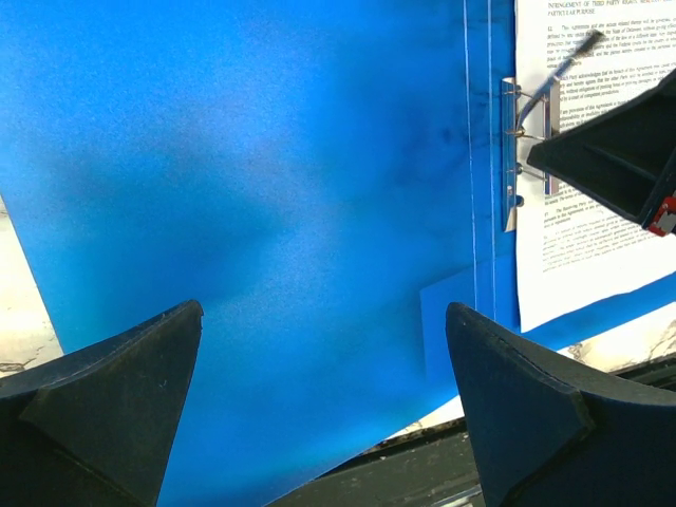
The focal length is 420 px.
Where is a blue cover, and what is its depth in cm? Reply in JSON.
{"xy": [282, 164], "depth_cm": 21.5}
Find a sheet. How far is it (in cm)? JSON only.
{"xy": [581, 256], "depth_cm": 32.1}
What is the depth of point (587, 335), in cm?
35.1
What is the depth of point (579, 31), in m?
0.268
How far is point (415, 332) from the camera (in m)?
0.278
